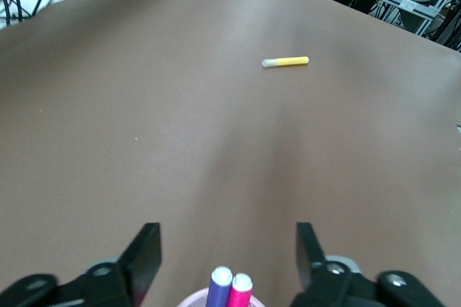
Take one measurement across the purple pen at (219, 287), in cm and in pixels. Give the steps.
Physical size ~ 1.5 cm
Edge pixels: (209, 285), (229, 289)
Apparent size = sqrt((229 - 209)**2 + (289 - 285)**2) = 20 px
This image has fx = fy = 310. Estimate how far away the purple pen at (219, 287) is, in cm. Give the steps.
Depth = focal length * physical size / apparent size = 310 * 1.5 / 20 = 23.2 cm
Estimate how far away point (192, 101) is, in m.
0.531
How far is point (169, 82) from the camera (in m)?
0.550
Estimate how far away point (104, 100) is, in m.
0.471
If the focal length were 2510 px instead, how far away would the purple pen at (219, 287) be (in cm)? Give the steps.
Depth = focal length * physical size / apparent size = 2510 * 1.5 / 20 = 188.2 cm
